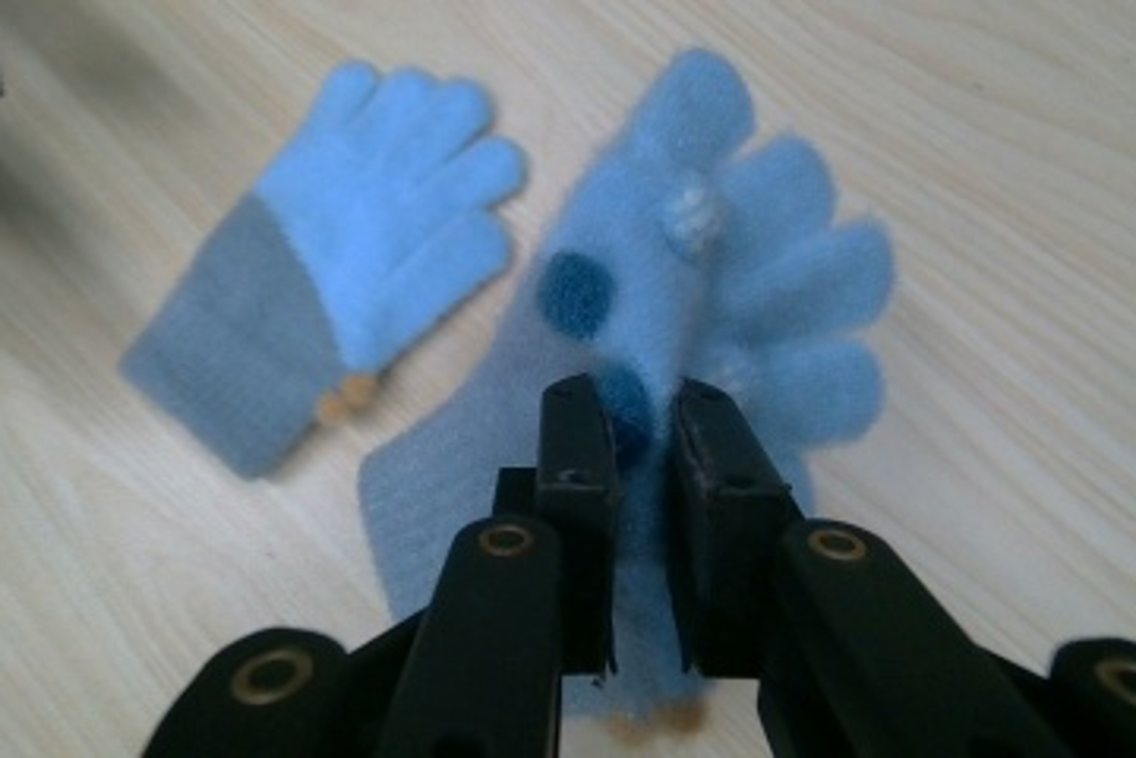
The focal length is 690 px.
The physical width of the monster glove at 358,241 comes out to 69 mm.
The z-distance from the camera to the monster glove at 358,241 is 207 mm.
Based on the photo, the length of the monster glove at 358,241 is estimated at 136 mm.
